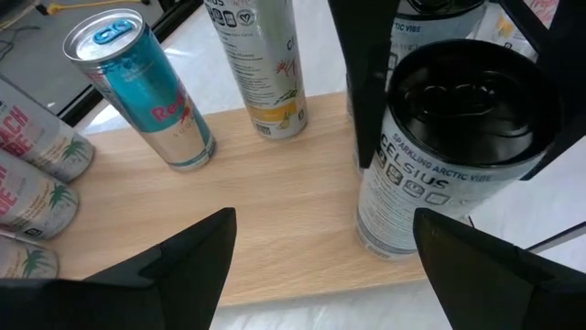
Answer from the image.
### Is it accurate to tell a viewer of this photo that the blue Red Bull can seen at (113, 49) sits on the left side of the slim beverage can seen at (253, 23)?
Yes

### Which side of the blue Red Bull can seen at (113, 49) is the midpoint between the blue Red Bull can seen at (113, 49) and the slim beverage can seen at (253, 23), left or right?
Right

